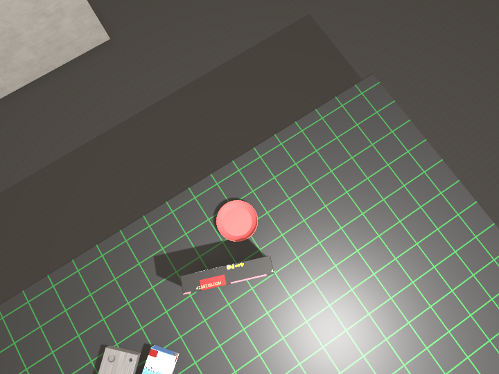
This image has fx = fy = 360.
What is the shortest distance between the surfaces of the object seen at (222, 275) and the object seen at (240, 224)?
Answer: 1.6 inches
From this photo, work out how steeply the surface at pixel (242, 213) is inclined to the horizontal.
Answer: 0°
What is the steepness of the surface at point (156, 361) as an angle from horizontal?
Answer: 0°
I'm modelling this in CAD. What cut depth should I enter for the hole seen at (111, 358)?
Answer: 0.2 inches
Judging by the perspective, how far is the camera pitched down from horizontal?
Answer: 77°
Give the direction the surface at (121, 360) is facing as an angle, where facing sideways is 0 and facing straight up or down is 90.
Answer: 90°
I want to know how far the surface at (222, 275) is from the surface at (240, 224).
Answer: 5.7 inches
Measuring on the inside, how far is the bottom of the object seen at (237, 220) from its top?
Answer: 0.5 inches
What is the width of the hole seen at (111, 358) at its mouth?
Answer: 0.5 inches
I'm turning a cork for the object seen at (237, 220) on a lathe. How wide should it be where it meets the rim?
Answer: 3.2 inches
